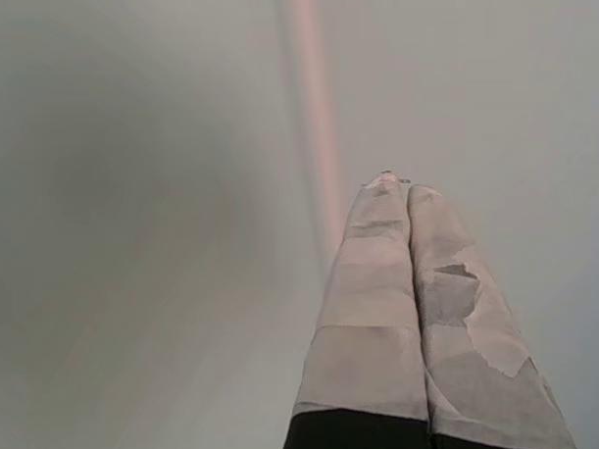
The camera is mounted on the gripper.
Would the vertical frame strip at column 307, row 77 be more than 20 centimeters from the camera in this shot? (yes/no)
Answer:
yes
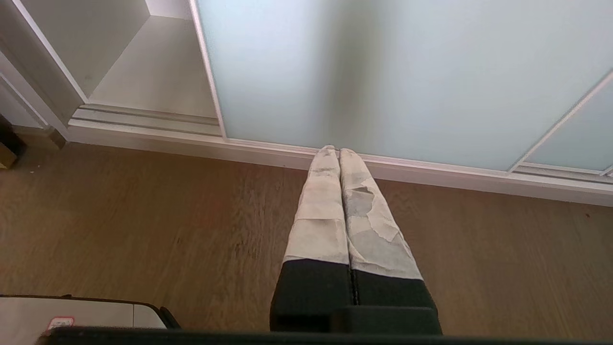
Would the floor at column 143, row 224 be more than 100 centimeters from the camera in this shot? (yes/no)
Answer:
no
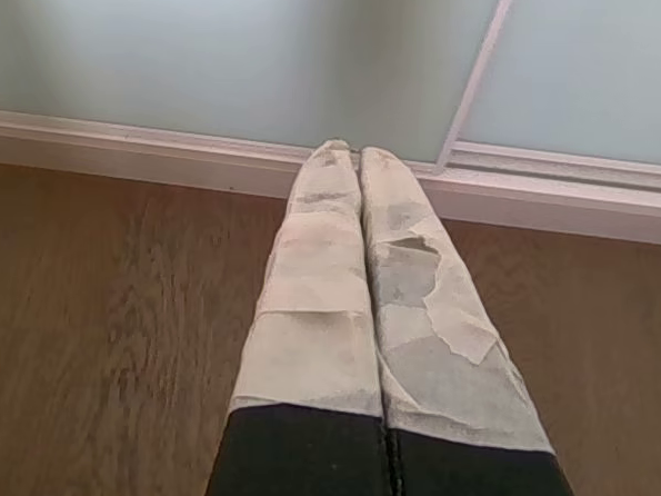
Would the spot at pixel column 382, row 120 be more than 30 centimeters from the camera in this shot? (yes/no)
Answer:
yes
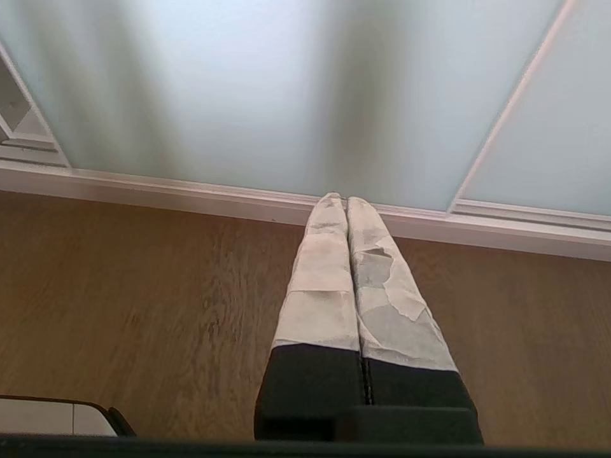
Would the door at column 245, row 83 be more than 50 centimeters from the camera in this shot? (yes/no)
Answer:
yes
